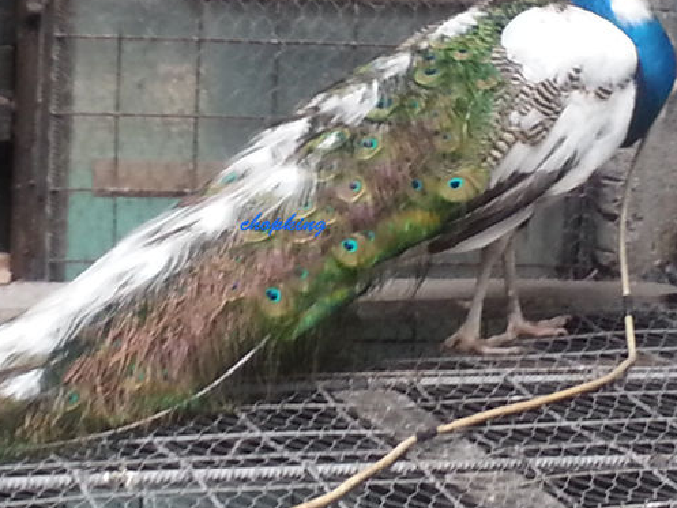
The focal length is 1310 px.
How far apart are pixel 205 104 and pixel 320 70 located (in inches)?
9.8

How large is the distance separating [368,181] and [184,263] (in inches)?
13.5

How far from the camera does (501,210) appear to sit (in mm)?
2269

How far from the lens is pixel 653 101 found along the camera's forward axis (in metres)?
2.39

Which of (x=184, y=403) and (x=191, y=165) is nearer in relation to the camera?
(x=184, y=403)

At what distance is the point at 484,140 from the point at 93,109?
844 millimetres

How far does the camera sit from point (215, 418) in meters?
1.98

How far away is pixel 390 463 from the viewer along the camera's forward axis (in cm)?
177

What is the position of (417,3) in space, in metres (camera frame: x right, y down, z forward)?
(0.16, -0.52, 2.69)

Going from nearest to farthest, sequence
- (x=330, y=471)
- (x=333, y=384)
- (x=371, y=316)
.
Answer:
(x=330, y=471) < (x=333, y=384) < (x=371, y=316)

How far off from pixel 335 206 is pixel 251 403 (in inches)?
13.8

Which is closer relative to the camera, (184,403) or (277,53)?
(184,403)

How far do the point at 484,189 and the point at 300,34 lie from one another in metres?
0.64

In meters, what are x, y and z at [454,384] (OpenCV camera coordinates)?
(0.19, 0.22, 2.18)

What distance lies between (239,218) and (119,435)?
1.39 feet

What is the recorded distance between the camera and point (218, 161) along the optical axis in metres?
2.70

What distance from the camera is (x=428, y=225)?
2199 millimetres

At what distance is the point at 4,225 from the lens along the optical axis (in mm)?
2906

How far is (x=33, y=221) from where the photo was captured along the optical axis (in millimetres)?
2654

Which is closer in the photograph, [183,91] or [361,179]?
[361,179]

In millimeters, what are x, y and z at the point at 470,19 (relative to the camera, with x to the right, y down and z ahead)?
(240, -426, 2384)

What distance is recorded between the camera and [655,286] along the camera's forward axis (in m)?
2.79

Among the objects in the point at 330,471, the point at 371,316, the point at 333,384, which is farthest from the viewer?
the point at 371,316
